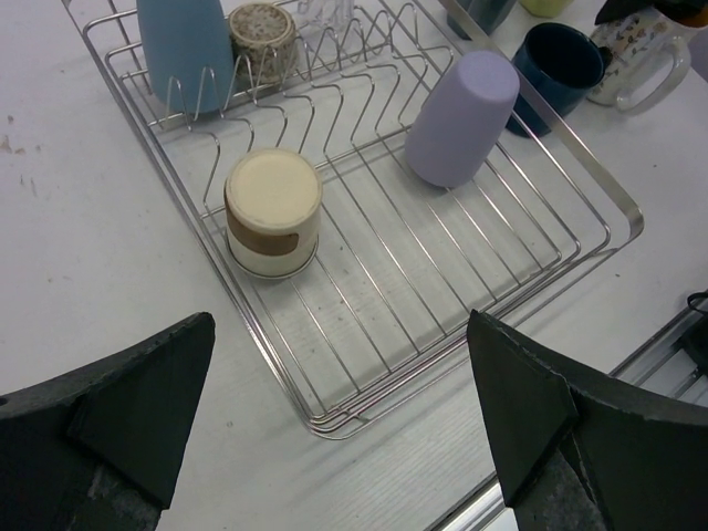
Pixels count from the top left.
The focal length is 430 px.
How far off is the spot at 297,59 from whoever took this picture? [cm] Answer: 43cm or so.
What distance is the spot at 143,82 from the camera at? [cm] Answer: Estimated at 43cm.
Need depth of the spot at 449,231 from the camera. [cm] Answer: The depth is 43cm.
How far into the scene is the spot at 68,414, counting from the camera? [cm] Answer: About 8cm from the camera.
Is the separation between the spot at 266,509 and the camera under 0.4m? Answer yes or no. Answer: yes
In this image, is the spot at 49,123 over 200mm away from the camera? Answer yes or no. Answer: yes
